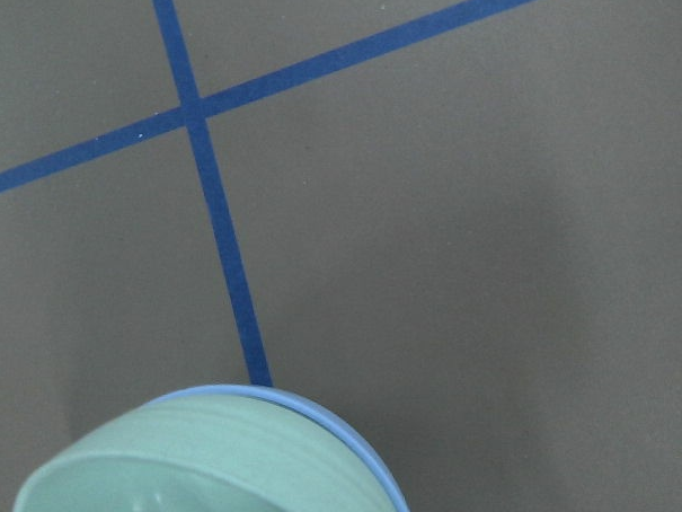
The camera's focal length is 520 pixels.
What's the depth to the surface at (71, 389)? 24.9cm
How far away from the viewer does the surface at (303, 6) sit? 23.5cm
Depth reading at the surface at (96, 150)? 25.2cm
I'd like to know the distance between the surface at (71, 389) and the surface at (303, 6). 21.0cm
how far away is the surface at (166, 193) from the camera in this shot 24.4cm
